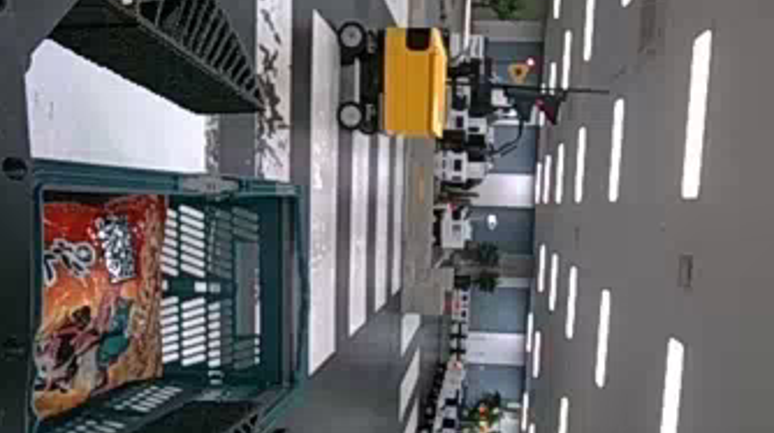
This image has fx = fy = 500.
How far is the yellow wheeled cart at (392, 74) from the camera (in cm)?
331.4
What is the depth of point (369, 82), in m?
3.532
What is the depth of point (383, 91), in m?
3.539
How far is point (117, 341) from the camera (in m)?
0.385
